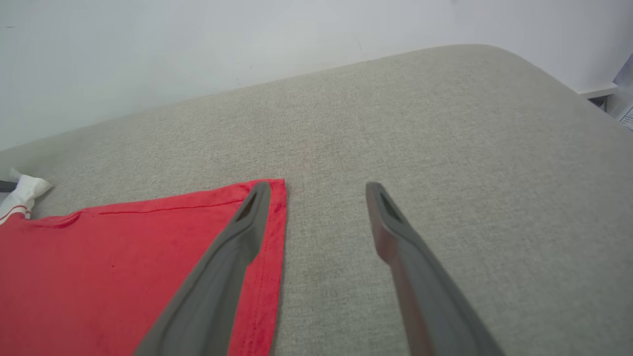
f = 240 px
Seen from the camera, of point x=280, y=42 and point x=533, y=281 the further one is point x=280, y=42.
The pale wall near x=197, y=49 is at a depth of 0.483 m.
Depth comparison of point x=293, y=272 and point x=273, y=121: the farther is point x=273, y=121.
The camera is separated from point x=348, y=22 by 0.469 m.
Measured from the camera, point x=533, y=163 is 0.192 m away.
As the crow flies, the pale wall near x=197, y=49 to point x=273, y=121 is 0.336 m.
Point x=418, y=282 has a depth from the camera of 0.066 m.
